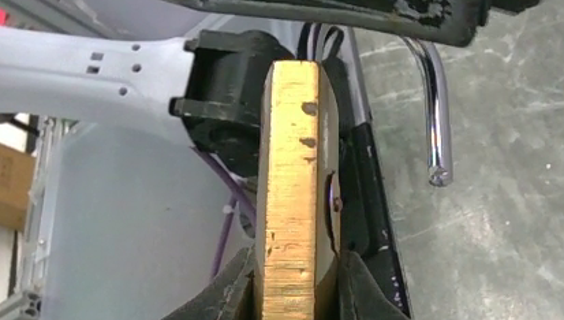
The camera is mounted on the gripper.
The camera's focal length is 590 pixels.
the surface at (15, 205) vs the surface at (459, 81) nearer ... The surface at (459, 81).
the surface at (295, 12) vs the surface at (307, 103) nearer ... The surface at (307, 103).
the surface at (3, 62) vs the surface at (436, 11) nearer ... The surface at (436, 11).
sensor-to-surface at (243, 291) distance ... 11.5cm.
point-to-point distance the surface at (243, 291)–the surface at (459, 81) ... 36.9cm.
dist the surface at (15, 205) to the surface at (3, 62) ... 251.2cm.
